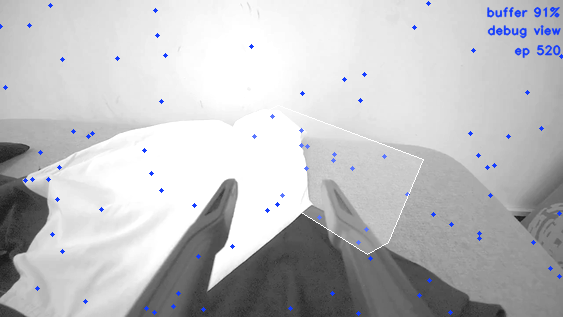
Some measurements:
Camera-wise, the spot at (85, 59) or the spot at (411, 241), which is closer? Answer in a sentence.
It looks like the spot at (411, 241) is nearer.
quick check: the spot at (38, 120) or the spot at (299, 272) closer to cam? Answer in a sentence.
The spot at (299, 272) is in front.
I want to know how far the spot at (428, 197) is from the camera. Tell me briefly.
29.8 cm.
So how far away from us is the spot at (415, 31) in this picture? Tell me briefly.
Around 41.3 cm.
